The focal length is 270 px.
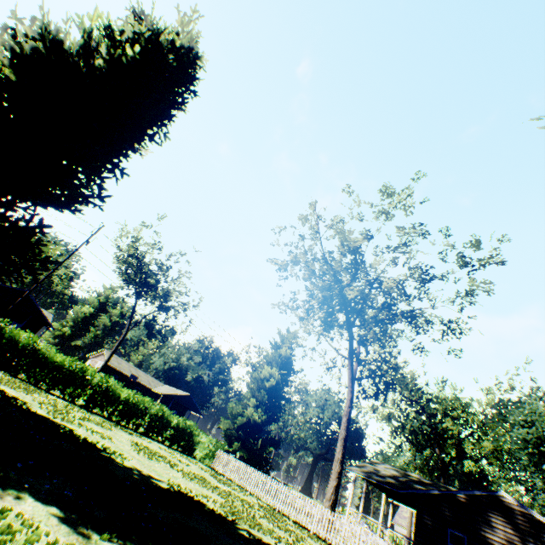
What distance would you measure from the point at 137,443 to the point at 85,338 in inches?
3224

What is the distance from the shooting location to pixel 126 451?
36.5 feet

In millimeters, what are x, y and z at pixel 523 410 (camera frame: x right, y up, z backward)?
(22835, -12523, -24812)

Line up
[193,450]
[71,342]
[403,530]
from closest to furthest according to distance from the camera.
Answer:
[193,450], [403,530], [71,342]

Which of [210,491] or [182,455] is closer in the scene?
[210,491]

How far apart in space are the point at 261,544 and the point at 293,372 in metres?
24.3

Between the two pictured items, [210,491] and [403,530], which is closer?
[210,491]

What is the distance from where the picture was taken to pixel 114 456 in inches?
366

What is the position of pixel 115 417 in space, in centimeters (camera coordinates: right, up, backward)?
(-1168, -1080, -2027)

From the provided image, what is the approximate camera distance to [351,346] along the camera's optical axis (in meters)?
21.5

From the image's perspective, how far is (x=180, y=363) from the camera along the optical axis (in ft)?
238

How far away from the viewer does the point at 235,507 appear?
11.3 metres

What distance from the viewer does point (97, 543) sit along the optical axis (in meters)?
3.88

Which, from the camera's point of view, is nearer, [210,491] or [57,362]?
[210,491]

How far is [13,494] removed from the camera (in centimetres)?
401

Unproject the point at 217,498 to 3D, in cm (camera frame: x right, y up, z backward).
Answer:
(-229, -941, -1134)

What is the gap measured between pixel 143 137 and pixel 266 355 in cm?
2527

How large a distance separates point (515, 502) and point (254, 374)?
2269 centimetres

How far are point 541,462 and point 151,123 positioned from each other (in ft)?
133

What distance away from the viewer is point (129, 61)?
12148 millimetres

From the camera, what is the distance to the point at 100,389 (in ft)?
61.8

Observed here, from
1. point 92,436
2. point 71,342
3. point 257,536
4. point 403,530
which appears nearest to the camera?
point 257,536

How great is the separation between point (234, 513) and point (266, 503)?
33.9ft
